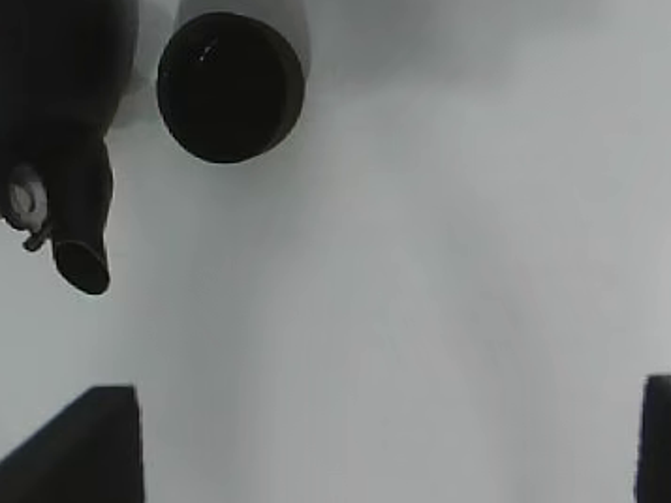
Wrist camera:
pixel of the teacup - (232,87)
